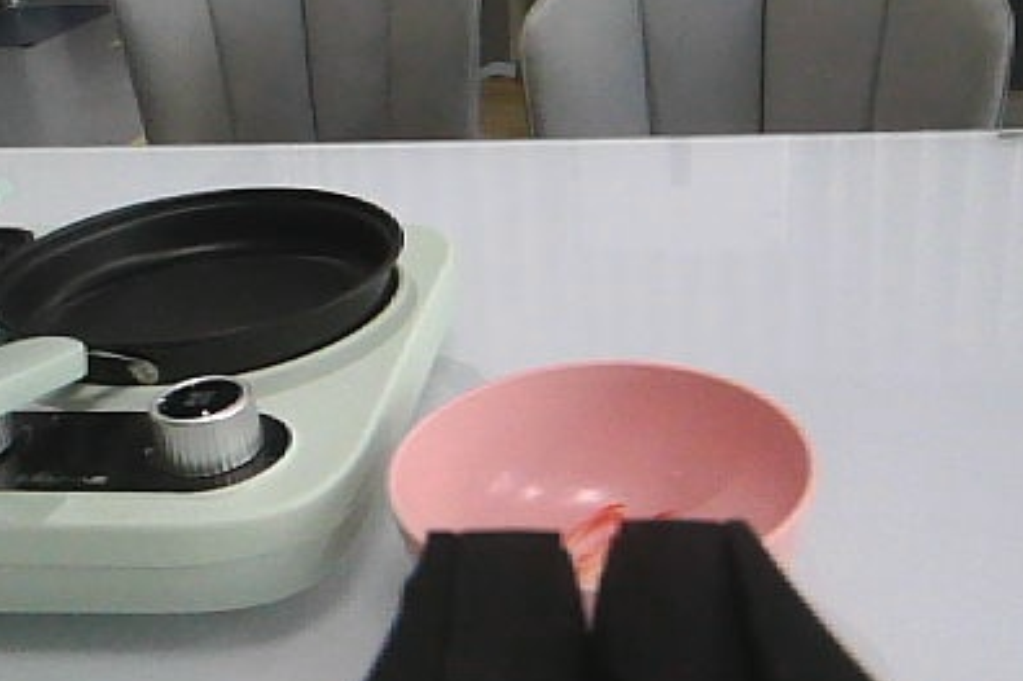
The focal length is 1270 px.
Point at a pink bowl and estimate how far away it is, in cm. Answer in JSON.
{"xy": [534, 449], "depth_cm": 44.3}
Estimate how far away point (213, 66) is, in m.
1.77
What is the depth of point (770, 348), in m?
0.60
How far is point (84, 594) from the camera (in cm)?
39.4
